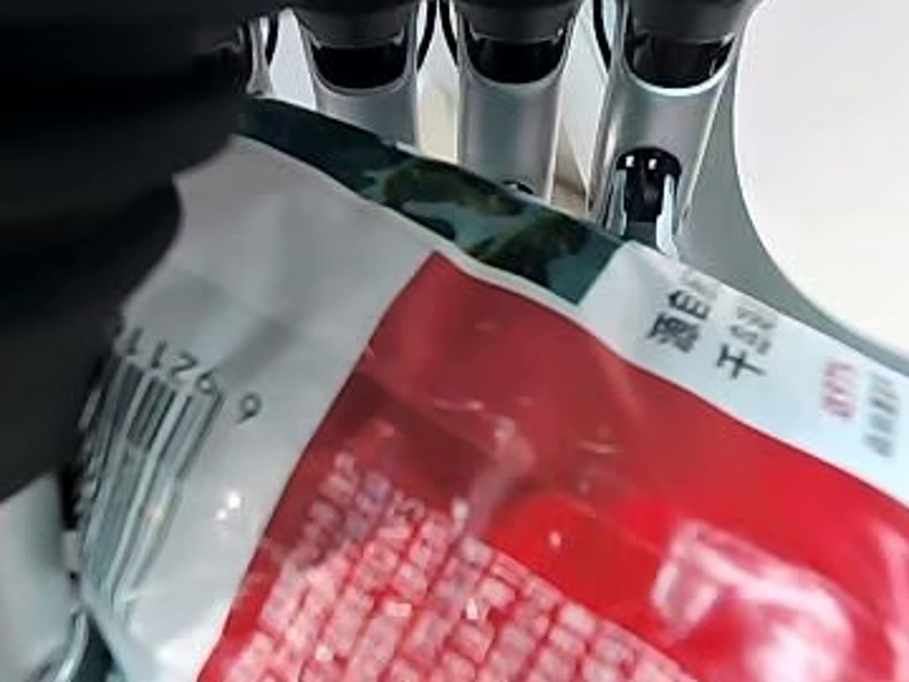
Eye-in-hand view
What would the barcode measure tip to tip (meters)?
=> 0.023 meters
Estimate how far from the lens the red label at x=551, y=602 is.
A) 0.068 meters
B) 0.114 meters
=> A
